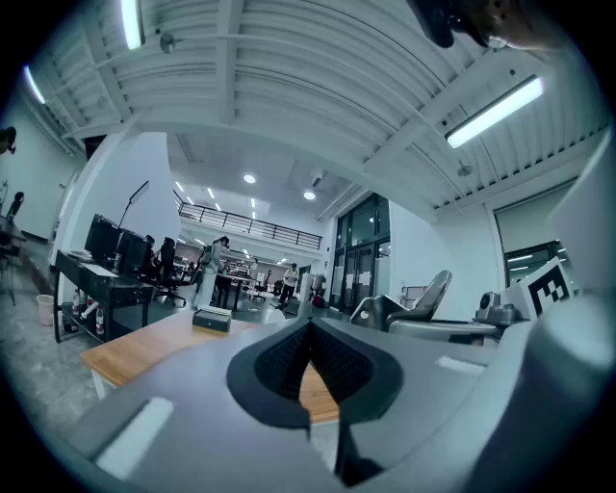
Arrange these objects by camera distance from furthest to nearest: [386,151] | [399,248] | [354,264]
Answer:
[354,264] → [399,248] → [386,151]

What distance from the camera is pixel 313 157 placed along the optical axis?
1597 mm

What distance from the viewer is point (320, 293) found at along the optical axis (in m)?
5.99

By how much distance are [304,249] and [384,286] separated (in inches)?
146.74

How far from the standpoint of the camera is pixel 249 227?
6.19 m

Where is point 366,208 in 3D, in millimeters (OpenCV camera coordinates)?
(2299, -1428, 5229)

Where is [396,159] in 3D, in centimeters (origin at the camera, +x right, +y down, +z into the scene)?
(117.9, -113.5, 156.1)

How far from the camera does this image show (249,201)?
651.5 cm

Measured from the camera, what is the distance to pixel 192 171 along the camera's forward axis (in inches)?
210.97

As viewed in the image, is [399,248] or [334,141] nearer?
[334,141]

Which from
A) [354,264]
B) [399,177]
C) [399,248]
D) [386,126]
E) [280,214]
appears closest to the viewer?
[386,126]

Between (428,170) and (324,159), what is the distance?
149.5 cm

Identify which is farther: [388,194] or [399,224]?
[399,224]

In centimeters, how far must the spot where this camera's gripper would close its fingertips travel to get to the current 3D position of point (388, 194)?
236.8

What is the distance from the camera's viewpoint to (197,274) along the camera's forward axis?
7.581 ft

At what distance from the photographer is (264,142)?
1462 mm

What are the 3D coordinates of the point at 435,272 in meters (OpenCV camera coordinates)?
(2.483, 0.525, 2.219)

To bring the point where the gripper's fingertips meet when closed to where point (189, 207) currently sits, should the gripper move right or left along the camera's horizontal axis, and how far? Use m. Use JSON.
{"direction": "left", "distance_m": 5.520}

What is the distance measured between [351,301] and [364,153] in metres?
4.52

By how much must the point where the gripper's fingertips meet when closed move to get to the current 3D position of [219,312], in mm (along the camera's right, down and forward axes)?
(-663, 456, 843)

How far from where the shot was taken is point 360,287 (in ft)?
15.21

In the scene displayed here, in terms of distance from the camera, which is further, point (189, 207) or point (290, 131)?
point (189, 207)

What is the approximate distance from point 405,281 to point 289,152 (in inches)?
129.52

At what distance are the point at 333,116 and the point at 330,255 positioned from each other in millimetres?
5352

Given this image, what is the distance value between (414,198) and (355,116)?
5.482ft

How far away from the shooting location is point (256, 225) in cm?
629.5

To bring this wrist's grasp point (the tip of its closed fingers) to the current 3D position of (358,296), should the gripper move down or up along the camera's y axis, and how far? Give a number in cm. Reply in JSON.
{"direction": "down", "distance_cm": 165.8}
